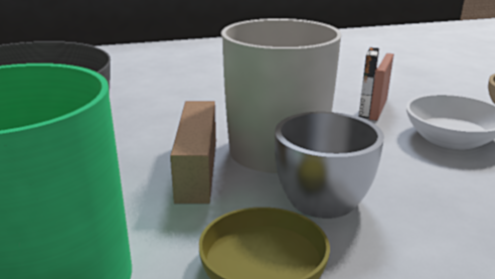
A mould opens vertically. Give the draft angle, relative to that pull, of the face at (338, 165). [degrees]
1°
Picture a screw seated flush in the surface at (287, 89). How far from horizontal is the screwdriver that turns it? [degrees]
2°
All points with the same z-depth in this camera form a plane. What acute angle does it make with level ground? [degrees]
65°
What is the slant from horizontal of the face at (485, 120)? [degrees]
51°
